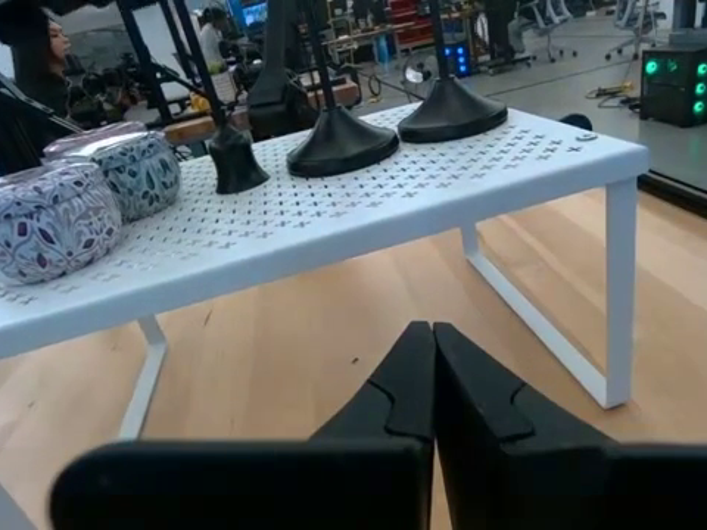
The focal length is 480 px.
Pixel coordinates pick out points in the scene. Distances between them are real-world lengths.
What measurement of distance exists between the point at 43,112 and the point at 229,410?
1.756ft

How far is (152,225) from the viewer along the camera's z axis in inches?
10.06

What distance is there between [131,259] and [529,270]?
0.323 metres

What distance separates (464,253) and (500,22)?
594.8 centimetres

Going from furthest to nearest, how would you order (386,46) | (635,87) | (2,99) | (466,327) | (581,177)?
(386,46)
(635,87)
(2,99)
(466,327)
(581,177)

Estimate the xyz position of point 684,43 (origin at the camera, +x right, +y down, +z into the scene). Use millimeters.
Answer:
(2157, -1449, 2929)

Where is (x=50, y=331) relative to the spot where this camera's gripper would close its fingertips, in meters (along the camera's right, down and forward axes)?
(-0.131, 0.007, 0.077)

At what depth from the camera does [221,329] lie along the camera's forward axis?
0.454 m

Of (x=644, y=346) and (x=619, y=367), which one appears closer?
(x=619, y=367)

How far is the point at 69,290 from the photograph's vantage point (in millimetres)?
200

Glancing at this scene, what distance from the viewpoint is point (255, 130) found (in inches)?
27.55

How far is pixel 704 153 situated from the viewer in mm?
2544

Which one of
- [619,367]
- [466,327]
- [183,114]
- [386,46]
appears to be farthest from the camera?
[386,46]

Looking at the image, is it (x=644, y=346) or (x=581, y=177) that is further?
(x=644, y=346)

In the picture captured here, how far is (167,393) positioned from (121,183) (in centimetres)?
19.5

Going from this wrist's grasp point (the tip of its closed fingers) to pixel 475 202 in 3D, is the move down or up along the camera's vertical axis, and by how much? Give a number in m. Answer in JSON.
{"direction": "up", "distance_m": 0.044}

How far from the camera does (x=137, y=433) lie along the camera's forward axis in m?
0.349

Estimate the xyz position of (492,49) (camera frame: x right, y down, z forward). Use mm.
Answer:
(1645, -2548, 5498)

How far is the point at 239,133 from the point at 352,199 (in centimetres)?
9.5

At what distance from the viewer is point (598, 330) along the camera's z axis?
0.325 meters

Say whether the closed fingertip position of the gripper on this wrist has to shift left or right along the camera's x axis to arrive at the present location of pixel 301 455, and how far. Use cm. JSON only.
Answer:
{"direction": "left", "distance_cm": 2.3}

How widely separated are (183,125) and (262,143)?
1.688 metres

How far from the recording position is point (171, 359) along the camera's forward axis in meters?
0.428

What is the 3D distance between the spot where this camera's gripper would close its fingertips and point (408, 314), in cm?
29.6

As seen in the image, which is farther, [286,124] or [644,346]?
[286,124]

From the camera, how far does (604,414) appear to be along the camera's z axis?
0.868 feet

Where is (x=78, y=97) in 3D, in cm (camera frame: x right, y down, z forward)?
(-100.8, -61.7, 182.9)
